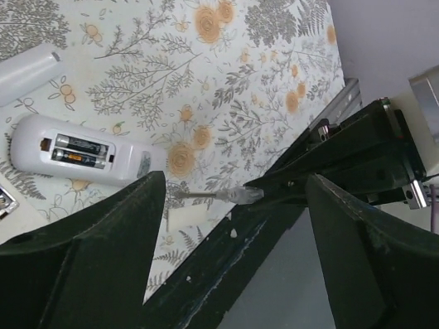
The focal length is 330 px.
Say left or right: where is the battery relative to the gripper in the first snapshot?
left
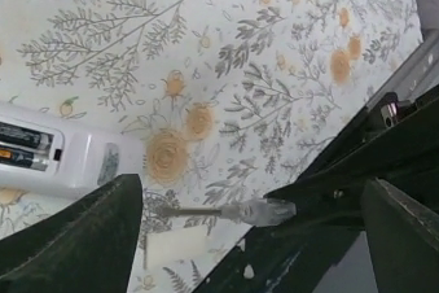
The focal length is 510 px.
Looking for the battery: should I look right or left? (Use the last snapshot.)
left
